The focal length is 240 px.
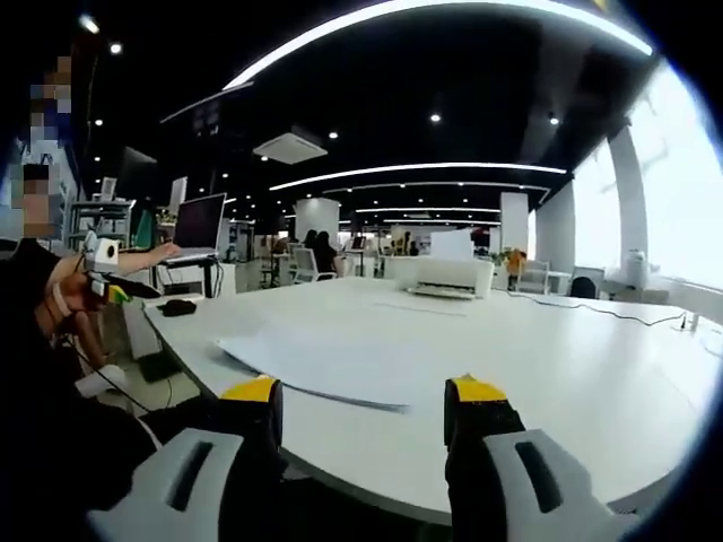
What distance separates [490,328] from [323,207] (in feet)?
17.743

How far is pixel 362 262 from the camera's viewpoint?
4.197m

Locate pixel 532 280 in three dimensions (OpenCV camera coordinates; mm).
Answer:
(2288, 87, 2606)

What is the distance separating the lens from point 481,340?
1.398 ft

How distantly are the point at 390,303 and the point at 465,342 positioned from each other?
0.374 m

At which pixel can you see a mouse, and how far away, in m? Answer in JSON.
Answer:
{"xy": [177, 307], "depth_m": 0.480}

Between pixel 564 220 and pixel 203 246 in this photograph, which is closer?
pixel 203 246

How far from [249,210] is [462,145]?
16.050 ft

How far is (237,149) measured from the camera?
348.4 cm

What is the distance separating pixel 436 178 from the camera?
4.926 m

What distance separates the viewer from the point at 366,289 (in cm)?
102.3

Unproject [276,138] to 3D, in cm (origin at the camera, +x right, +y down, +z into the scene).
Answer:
(-123.6, -195.7, 286.8)

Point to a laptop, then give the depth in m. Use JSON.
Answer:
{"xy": [198, 226], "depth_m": 0.818}

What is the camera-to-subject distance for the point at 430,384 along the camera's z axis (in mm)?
279

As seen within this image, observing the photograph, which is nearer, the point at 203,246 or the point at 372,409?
the point at 372,409

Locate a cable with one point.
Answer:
(636, 318)

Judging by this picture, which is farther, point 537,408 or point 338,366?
point 338,366

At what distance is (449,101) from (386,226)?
343.2cm

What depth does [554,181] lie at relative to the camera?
375.1 cm

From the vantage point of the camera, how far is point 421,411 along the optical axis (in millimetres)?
221
